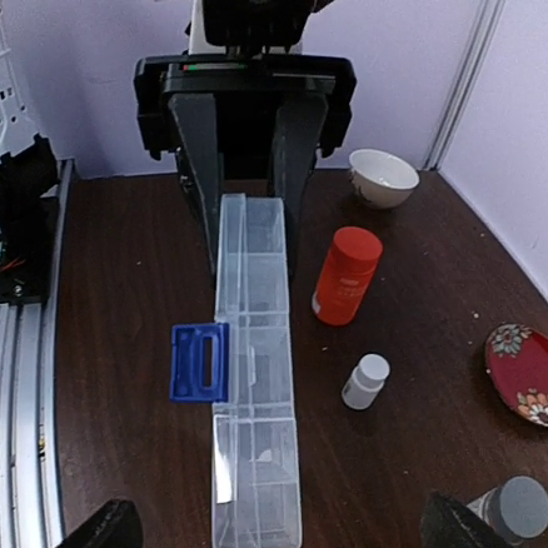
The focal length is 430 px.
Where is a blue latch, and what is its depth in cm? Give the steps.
Position in the image: (200, 347)
Edge pixels: (199, 324), (199, 402)
Apparent span = 402 - 324 = 78 px
True span ~ 2.4 cm
Distance from the camera = focal length * true span / apparent span = 430 * 2.4 / 78 = 13.2 cm
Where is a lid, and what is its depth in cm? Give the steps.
Position in the image: (357, 249)
Edge pixels: (333, 243), (379, 255)
Apparent span = sqrt((379 - 333)**2 + (255 - 243)**2) = 48 px
True span ~ 4.9 cm
Distance from the camera = focal length * true span / apparent span = 430 * 4.9 / 48 = 43.9 cm
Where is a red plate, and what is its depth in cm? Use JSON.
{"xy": [534, 378], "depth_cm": 47.1}
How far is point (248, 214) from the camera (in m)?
0.150
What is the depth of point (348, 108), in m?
0.193
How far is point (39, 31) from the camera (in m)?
0.465
